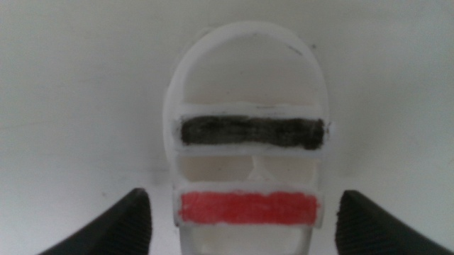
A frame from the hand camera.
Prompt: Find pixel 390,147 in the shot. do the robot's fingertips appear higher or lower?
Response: lower

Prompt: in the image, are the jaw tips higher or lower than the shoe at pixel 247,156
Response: lower

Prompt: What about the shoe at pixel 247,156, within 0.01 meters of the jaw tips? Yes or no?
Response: no

